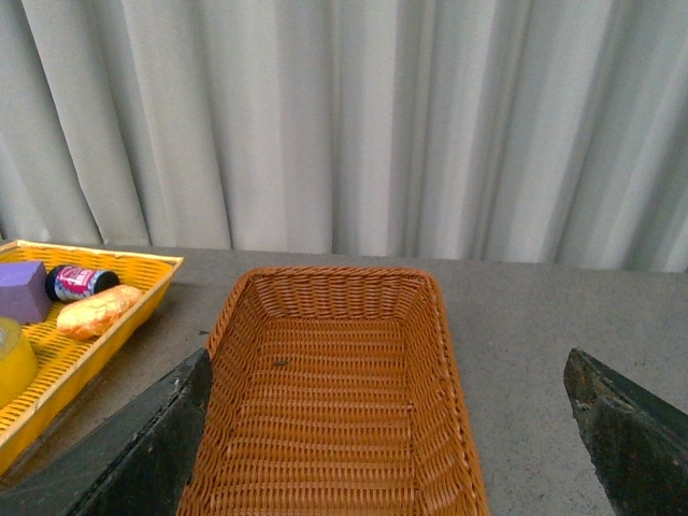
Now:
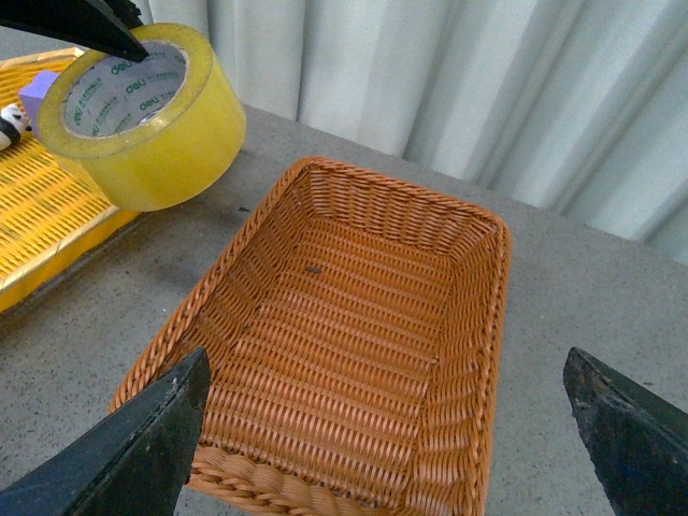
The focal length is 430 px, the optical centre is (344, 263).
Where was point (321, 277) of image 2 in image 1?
[290, 367]
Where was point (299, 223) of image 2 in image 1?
[256, 328]
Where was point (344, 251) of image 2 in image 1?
[303, 340]
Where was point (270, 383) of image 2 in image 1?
[267, 472]
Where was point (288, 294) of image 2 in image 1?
[263, 390]
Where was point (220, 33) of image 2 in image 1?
[148, 195]
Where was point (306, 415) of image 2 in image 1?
[309, 490]
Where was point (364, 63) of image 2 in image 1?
[277, 186]
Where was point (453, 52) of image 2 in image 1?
[344, 159]
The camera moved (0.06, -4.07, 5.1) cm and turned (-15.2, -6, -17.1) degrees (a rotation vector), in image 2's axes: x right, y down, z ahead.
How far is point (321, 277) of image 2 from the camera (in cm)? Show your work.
Match in image 1: (290, 367)
Lens distortion: small
Corrected for the turn = (290, 367) rotated by (15.2, 6, 17.1) degrees = (325, 239)
Disparity in y = 239 - 277 = -38 px
Pixels from centre = 239 - 263 = -24 px
Depth = (focal length * move down - pixels from centre * move ahead) / disparity = (430 * (-4.07) - (-24) * 5.1) / (-38) = (-1750.1 - (-122.4)) / (-38) = -1627.7 / (-38) = 42.8 cm
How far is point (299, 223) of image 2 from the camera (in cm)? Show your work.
Match in image 1: (256, 328)
Lens distortion: small
Corrected for the turn = (256, 328) rotated by (15.2, 6, 17.1) degrees = (303, 193)
Disparity in y = 193 - 223 = -30 px
Pixels from centre = 193 - 263 = -70 px
Depth = (focal length * move down - pixels from centre * move ahead) / disparity = (430 * (-4.07) - (-70) * 5.1) / (-30) = (-1750.1 - (-357)) / (-30) = -1393.1 / (-30) = 46.4 cm
